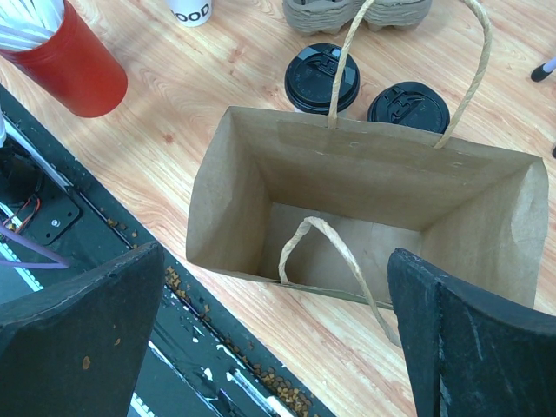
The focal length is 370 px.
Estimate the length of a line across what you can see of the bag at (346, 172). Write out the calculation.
Actual size ≈ 22.7 cm
Opposite edges: (198, 172), (546, 172)
Size in pixels = 546 - 198 = 348 px
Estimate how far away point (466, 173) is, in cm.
28.3
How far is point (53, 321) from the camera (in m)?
0.08
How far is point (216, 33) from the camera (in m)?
0.60
